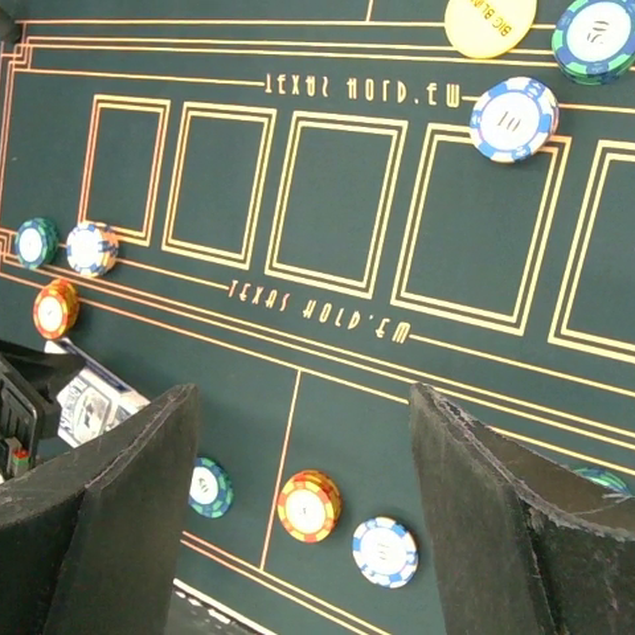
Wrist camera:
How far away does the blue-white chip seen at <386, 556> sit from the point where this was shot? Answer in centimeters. Approximately 34.6 cm.
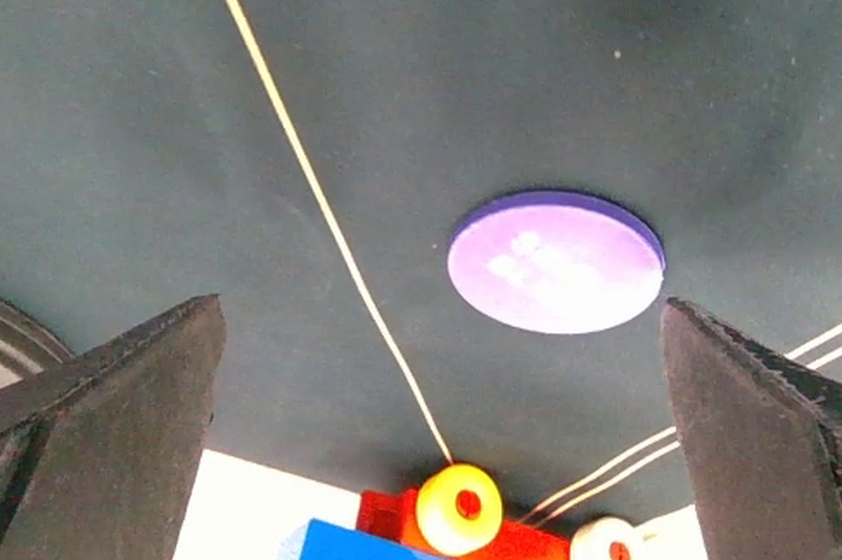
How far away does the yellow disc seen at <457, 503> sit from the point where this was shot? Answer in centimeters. Approximately 25.1 cm.
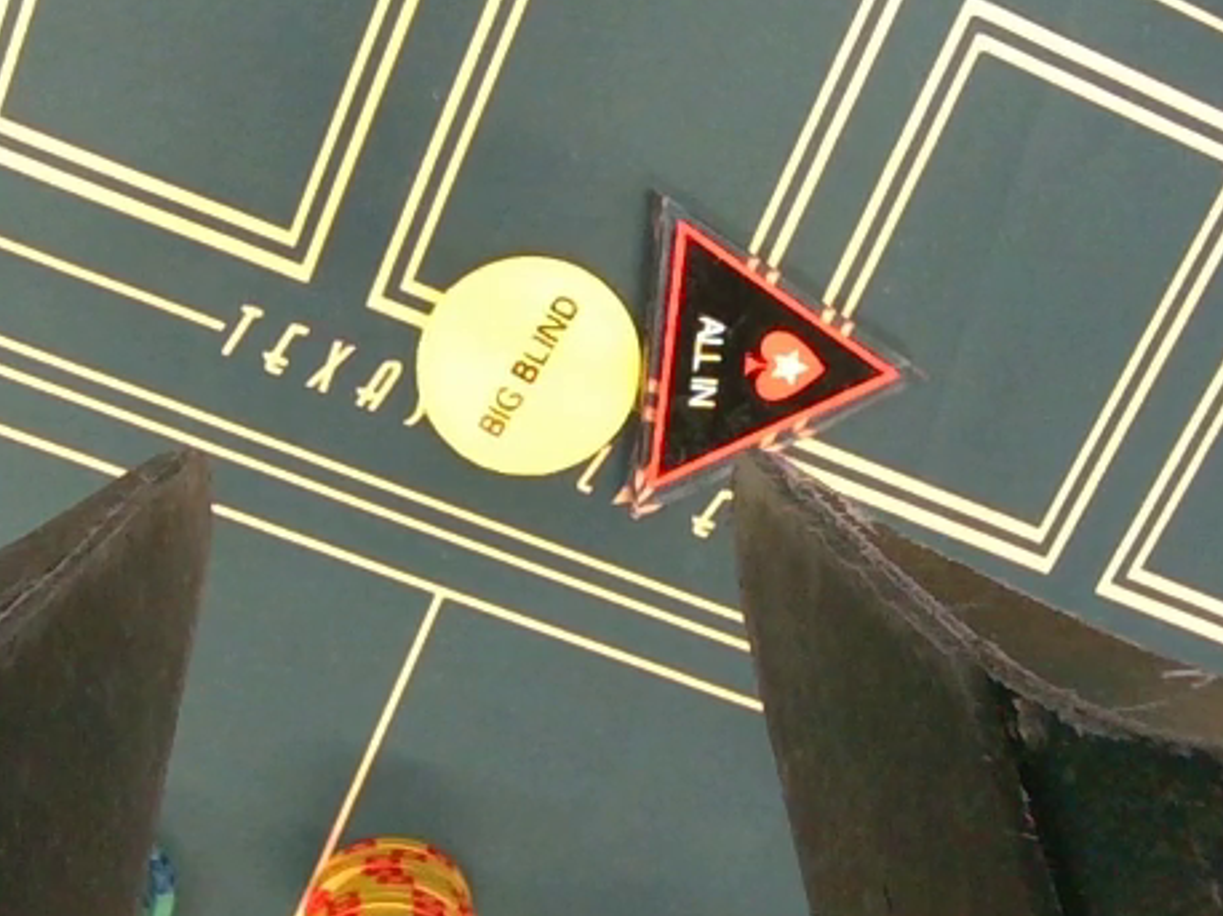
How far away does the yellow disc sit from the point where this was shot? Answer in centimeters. Approximately 25.0 cm.
